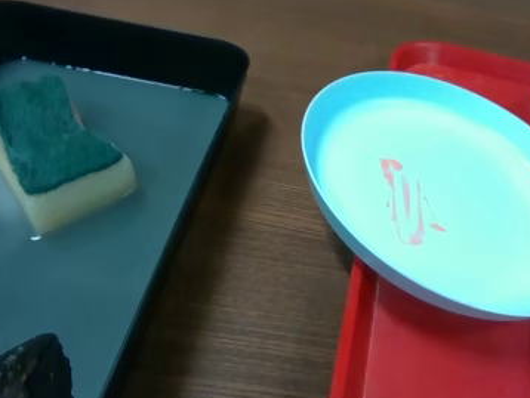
**Pulling the green-topped sponge to centre it in the picture: is the leading edge its left or right side?**
right

**After a quarter turn to the right, which edge would the red tray at pixel (437, 383) be closer to, the top or bottom?**
bottom

**Someone sees this photo reflected in a mirror. Which half, left or right, should they look at to find the green-topped sponge?**
right

